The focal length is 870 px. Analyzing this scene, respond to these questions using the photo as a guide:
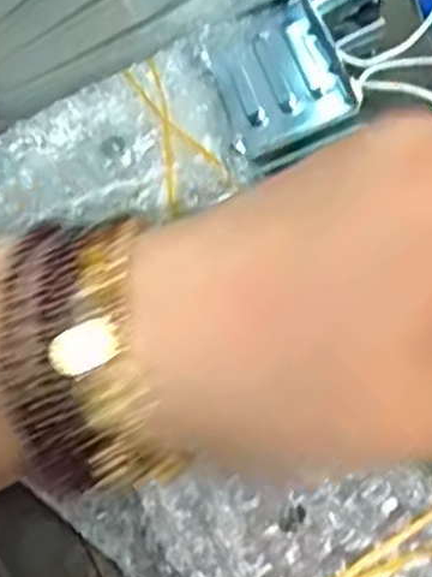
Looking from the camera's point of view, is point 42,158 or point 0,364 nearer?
point 0,364

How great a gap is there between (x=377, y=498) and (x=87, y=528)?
3.22 inches

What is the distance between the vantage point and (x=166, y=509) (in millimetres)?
240

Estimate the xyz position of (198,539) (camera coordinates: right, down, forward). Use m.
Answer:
(-0.004, 0.065, 0.233)

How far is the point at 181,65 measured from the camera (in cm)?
29.7

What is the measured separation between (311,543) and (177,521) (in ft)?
0.119

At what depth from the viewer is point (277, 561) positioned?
8.93 inches

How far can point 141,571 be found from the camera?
0.245m

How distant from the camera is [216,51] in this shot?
29.3 centimetres

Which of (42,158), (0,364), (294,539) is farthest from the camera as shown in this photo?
(42,158)

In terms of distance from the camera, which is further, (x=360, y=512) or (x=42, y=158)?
(x=42, y=158)

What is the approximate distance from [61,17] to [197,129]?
0.206ft

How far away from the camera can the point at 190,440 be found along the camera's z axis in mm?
168

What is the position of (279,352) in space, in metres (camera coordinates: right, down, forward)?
(0.012, 0.012, 0.161)

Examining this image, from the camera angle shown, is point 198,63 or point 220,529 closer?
point 220,529

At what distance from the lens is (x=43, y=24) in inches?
11.54

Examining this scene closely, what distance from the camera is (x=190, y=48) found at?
0.298 metres

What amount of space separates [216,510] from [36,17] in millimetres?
169

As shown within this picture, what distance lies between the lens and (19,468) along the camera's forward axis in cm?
18.8

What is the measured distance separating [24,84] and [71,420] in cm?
17.6

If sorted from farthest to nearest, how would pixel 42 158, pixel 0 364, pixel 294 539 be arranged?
1. pixel 42 158
2. pixel 294 539
3. pixel 0 364

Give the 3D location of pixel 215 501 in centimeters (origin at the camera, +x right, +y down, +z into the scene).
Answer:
(0.0, 5.7, 23.8)
